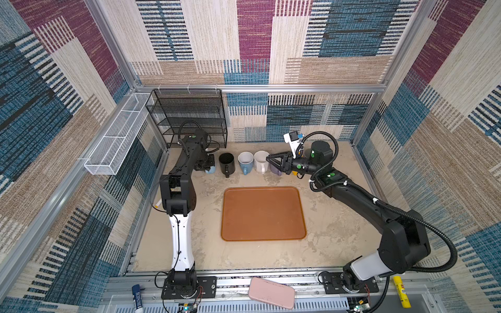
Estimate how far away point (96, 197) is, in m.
0.72
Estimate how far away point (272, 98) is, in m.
1.04
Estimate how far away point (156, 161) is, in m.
1.18
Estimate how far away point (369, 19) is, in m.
0.76
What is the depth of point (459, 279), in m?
0.65
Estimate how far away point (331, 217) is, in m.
0.93
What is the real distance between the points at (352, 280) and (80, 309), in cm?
90.2
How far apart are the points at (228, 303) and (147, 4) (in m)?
1.12
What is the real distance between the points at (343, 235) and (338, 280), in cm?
18.9
